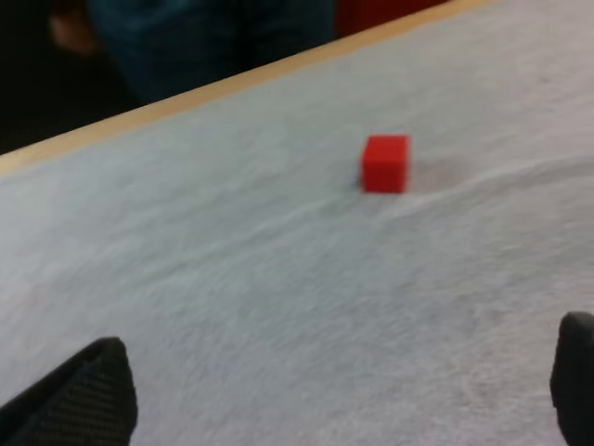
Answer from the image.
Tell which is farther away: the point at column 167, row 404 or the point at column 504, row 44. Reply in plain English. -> It's the point at column 504, row 44.
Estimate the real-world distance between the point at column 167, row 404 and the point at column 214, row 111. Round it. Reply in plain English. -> Roughly 33 centimetres in a straight line.
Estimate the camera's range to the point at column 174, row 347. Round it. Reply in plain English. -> Depth: 40 centimetres.
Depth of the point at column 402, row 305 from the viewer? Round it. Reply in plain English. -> It's roughly 39 centimetres from the lens.
